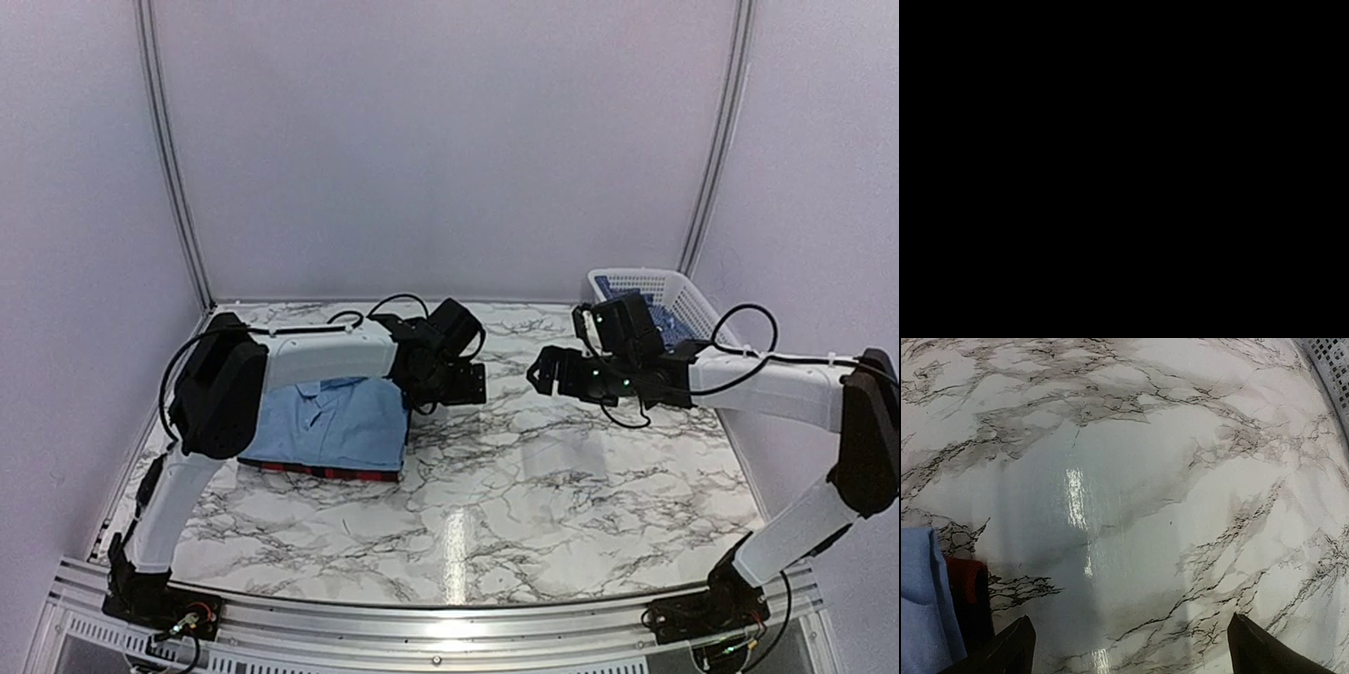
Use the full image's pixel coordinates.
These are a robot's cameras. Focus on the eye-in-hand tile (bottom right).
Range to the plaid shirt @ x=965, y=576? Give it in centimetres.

9.6 cm

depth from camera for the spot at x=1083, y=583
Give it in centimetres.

12.9 cm

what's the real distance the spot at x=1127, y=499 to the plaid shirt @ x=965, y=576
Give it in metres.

0.102 m

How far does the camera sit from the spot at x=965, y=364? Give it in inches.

4.9 in

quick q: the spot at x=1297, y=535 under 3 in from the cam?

No

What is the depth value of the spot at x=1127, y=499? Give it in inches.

5.6 in

